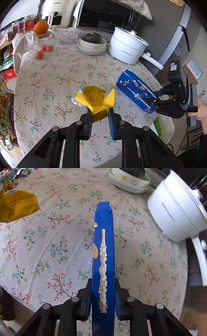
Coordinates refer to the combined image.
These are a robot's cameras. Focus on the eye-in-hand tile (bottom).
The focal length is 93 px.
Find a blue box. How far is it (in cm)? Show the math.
Pixel: (103, 250)
Endpoints: (92, 268), (114, 268)
Size in pixels = 114 − 92 = 22 px
Actual size ≈ 2.3 cm
Depth = focal length × actual size ÷ size in pixels = 93 × 2.3 ÷ 22 = 9.7 cm
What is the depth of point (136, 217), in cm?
23.8
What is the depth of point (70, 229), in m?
0.176
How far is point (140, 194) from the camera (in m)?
0.287
